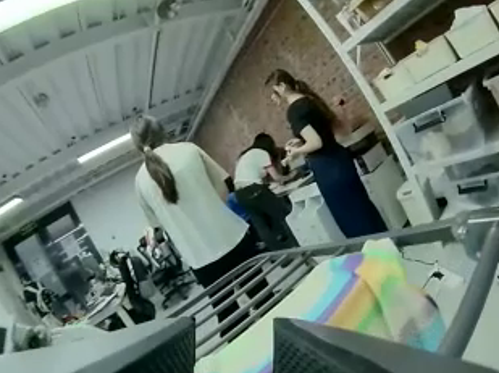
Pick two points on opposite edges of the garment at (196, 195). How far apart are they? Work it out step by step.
True size ≈ 42.9 cm
Opposite edges: (162, 226), (224, 172)
Size in pixels = √((224 - 162)² + (226 - 172)²) = 82 px
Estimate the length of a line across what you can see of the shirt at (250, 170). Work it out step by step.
True size ≈ 42.2 cm
Opposite edges: (242, 186), (261, 149)
Size in pixels = √((261 - 242)² + (186 - 149)²) = 42 px
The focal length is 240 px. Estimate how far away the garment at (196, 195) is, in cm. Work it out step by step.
Depth = focal length × true size / size in pixels = 240 × 42.9 / 82 = 125.6 cm
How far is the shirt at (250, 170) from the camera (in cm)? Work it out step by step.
Depth = focal length × true size / size in pixels = 240 × 42.2 / 42 = 241.1 cm
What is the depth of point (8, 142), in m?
2.264
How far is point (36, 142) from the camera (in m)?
2.654
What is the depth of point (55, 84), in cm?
203.9
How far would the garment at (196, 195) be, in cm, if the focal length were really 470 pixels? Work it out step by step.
Depth = focal length × true size / size in pixels = 470 × 42.9 / 82 = 245.9 cm
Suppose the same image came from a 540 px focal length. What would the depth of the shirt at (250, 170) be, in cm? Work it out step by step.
Depth = focal length × true size / size in pixels = 540 × 42.2 / 42 = 542.6 cm
